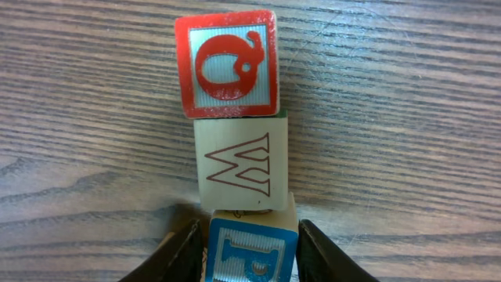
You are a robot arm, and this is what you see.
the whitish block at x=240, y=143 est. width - 2.8 cm
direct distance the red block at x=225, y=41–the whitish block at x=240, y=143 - 3.0 cm
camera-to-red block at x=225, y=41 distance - 7.3 cm
